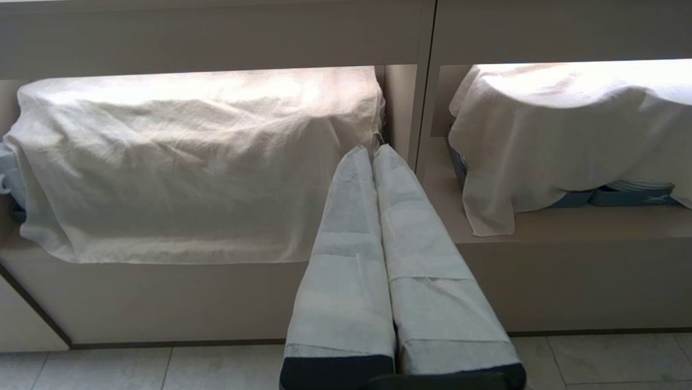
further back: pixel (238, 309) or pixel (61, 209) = pixel (238, 309)
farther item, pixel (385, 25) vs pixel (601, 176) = pixel (601, 176)
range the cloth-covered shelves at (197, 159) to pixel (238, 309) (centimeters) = 39
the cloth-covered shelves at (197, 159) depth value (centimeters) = 85
